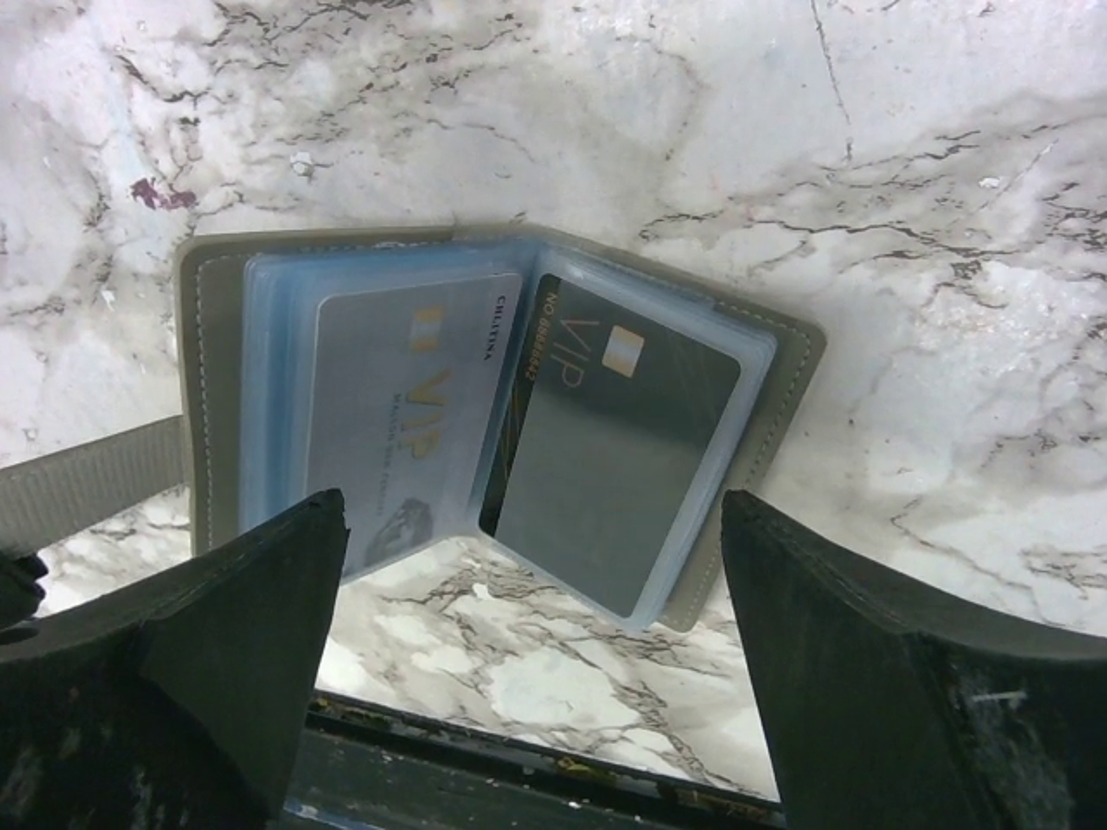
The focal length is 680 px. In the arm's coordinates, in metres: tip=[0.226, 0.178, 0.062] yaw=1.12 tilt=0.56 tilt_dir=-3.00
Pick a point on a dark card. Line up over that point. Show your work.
Dark card: at (620, 398)
Going straight down, the gripper lands at: (580, 443)
Offset right in the picture ~ 0.010 m
Offset up in the picture ~ 0.014 m
Picture right, in the arm's axes = (cos(yaw), sin(yaw)) = (cos(1.12), sin(1.12)) = (0.436, 0.900)
Picture up, in the arm's axes = (-sin(yaw), cos(yaw)) = (-0.900, 0.436)
Move = offset right * picture right + offset up * picture up = 0.010 * (0.436, 0.900) + 0.014 * (-0.900, 0.436) = (-0.008, 0.015) m
Goal = tip + move = (0.226, 0.178) + (-0.008, 0.015) = (0.218, 0.193) m
Length of the move = sqrt((-0.008)**2 + 0.015**2) = 0.017 m
Already lined up (within 0.02 m)? 0.017 < 0.02, so yes
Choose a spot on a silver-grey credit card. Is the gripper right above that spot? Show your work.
Silver-grey credit card: at (409, 358)
Going straight down, the gripper lands at: (580, 443)
Offset right in the picture ~ -0.034 m
Offset up in the picture ~ 0.028 m
Picture right, in the arm's axes = (cos(yaw), sin(yaw)) = (cos(1.12), sin(1.12)) = (0.436, 0.900)
Picture up, in the arm's axes = (-sin(yaw), cos(yaw)) = (-0.900, 0.436)
Move = offset right * picture right + offset up * picture up = -0.034 * (0.436, 0.900) + 0.028 * (-0.900, 0.436) = (-0.040, -0.018) m
Goal = tip + move = (0.226, 0.178) + (-0.040, -0.018) = (0.186, 0.160) m
Length of the move = sqrt((-0.040)**2 + (-0.018)**2) = 0.044 m
Lined up (within 0.02 m)? 0.044 >= 0.02, so no
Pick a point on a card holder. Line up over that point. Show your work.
Card holder: at (225, 272)
Going straight down, the gripper lands at: (580, 443)
Offset right in the picture ~ -0.052 m
Offset up in the picture ~ 0.053 m
Picture right, in the arm's axes = (cos(yaw), sin(yaw)) = (cos(1.12), sin(1.12)) = (0.436, 0.900)
Picture up, in the arm's axes = (-sin(yaw), cos(yaw)) = (-0.900, 0.436)
Move = offset right * picture right + offset up * picture up = -0.052 * (0.436, 0.900) + 0.053 * (-0.900, 0.436) = (-0.070, -0.024) m
Goal = tip + move = (0.226, 0.178) + (-0.070, -0.024) = (0.156, 0.154) m
Length of the move = sqrt((-0.070)**2 + (-0.024)**2) = 0.074 m
Already lined up (within 0.02 m)? 0.074 >= 0.02, so no
